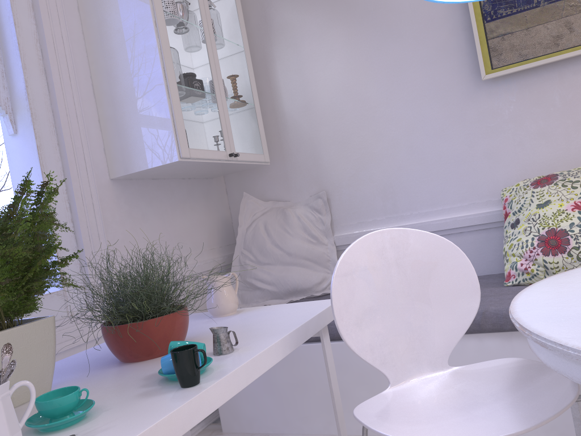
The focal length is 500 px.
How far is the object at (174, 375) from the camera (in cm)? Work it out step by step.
Edges: (159, 374), (213, 360)
Real size ≈ 12.4 cm
Apparent size = √((213 - 159)² + (374 - 360)²) = 56 px
Distance = focal length × real size / apparent size = 500 × 12.4 / 56 = 110.7 cm
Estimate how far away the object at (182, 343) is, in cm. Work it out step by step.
Edges: (169, 344), (203, 356)
Real size ≈ 8.2 cm
Apparent size = √((203 - 169)² + (356 - 344)²) = 36 px
Distance = focal length × real size / apparent size = 500 × 8.2 / 36 = 113.9 cm
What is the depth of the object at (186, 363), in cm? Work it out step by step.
Edges: (188, 344), (188, 387)
Real size ≈ 8.9 cm
Apparent size = 387 - 344 = 43 px
Distance = focal length × real size / apparent size = 500 × 8.9 / 43 = 103.5 cm
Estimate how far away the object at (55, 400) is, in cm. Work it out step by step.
Edges: (26, 425), (94, 401)
Real size ≈ 13.6 cm
Apparent size = √((94 - 26)² + (425 - 401)²) = 72 px
Distance = focal length × real size / apparent size = 500 × 13.6 / 72 = 94.4 cm
